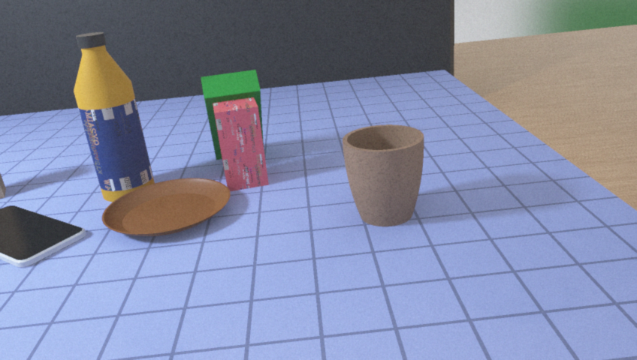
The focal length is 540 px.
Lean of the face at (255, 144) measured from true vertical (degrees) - 0°
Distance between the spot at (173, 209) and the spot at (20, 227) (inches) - 6.5 inches
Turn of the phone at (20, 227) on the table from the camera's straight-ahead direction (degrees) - 54°
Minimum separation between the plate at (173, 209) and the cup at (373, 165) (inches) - 5.5 inches
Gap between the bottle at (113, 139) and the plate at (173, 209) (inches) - 0.2 inches
